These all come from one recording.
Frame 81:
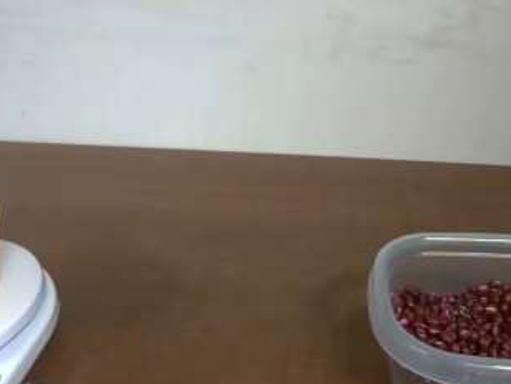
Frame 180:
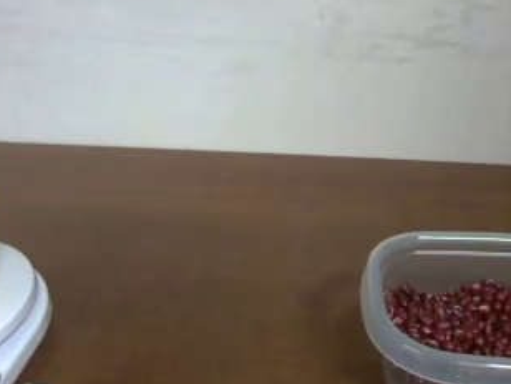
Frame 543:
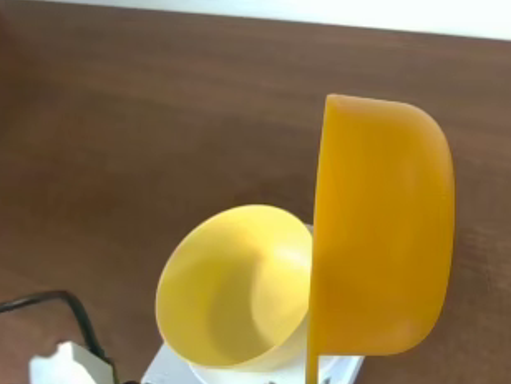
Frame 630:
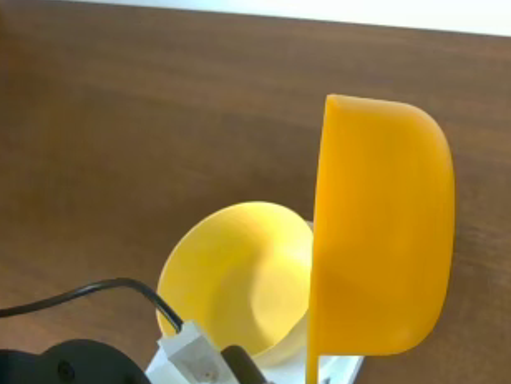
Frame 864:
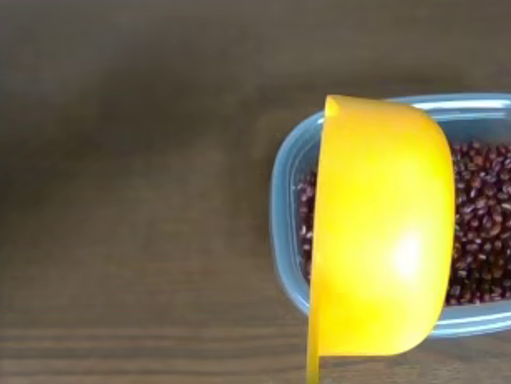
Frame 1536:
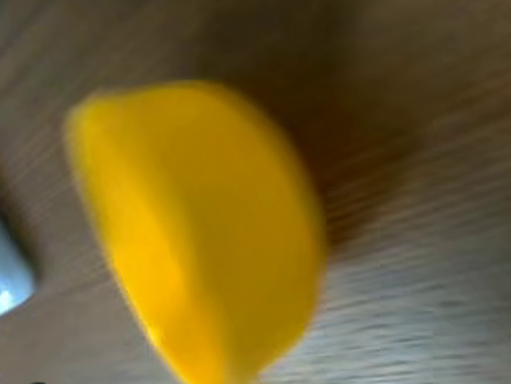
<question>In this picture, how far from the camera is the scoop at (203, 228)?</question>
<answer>0.102 m.</answer>
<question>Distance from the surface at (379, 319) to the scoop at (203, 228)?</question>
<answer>0.052 m.</answer>
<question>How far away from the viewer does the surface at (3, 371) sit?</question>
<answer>0.294 m.</answer>
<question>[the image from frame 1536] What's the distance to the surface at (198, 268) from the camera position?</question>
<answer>0.102 m.</answer>
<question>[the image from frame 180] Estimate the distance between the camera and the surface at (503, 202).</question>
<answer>0.522 m.</answer>
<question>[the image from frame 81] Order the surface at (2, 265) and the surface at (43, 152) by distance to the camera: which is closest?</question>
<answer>The surface at (2, 265).</answer>
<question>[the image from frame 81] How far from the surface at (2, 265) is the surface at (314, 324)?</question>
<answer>0.209 m.</answer>
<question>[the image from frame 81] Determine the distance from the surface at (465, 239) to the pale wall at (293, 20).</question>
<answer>0.331 m.</answer>
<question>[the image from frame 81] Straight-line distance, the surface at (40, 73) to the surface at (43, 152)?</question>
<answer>0.086 m.</answer>
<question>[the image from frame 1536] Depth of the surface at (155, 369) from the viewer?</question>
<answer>0.200 m.</answer>
